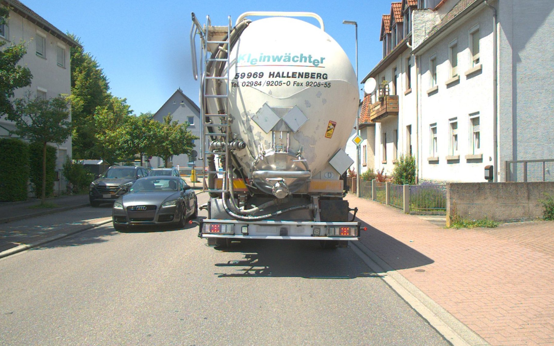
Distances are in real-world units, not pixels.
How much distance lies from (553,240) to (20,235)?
11586 mm

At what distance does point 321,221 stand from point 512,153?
1068 centimetres

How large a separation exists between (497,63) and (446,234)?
7.58 meters

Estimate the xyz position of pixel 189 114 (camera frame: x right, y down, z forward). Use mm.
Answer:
(-13178, -8428, 74480)

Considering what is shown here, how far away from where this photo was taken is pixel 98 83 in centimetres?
5250

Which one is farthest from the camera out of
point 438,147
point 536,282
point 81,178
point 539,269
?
point 81,178

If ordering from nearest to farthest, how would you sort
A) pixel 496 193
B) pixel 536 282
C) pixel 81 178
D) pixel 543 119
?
pixel 536 282
pixel 496 193
pixel 543 119
pixel 81 178

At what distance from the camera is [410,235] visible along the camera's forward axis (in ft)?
35.8

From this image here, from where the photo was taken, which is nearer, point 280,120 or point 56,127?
point 280,120

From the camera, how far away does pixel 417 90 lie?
24213 millimetres

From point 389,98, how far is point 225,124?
73.4 feet

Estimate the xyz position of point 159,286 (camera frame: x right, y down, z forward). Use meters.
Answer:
(-1.54, 1.43, 6.51)

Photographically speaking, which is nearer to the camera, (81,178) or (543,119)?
(543,119)

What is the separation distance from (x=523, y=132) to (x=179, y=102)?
63628 mm

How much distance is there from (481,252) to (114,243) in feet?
24.3

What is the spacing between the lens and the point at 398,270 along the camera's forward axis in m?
7.51

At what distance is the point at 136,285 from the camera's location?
21.4 feet

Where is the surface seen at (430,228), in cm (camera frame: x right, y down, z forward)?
(375, 131, 1202)

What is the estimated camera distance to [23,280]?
7116mm

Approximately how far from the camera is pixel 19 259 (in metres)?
9.08

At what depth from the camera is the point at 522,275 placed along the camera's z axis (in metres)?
6.71

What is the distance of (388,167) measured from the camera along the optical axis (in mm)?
30442

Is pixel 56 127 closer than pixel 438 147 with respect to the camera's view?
Yes
